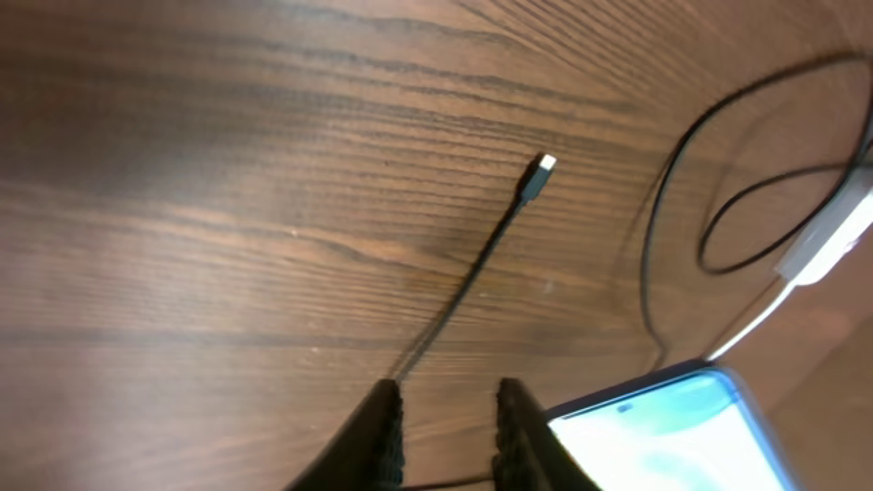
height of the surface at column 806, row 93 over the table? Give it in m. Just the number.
0.000

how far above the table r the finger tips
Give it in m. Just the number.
0.143

